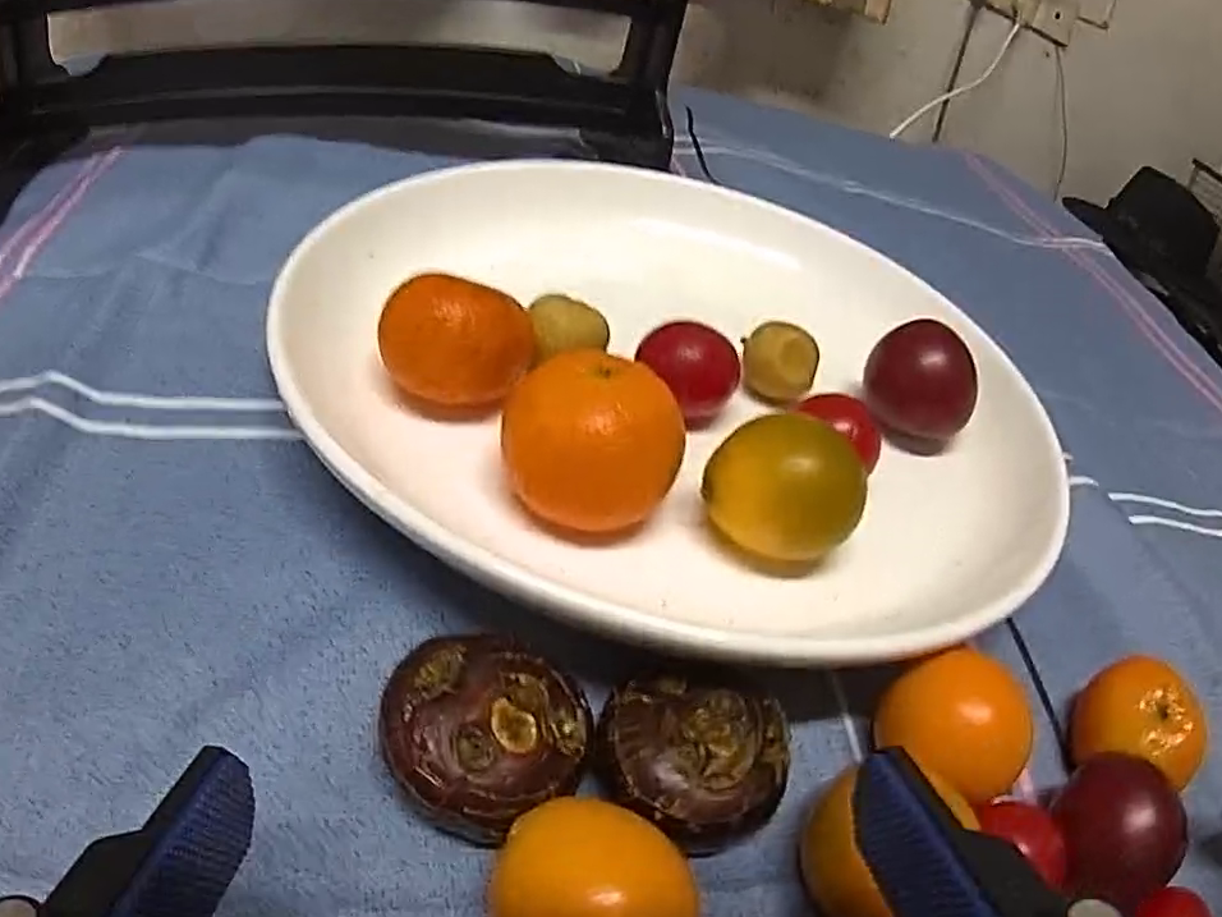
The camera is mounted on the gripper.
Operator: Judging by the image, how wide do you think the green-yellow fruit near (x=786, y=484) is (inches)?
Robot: 1.5 inches
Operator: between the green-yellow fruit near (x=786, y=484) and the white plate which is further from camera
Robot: The white plate
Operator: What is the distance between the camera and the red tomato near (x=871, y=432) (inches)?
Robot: 8.3 inches
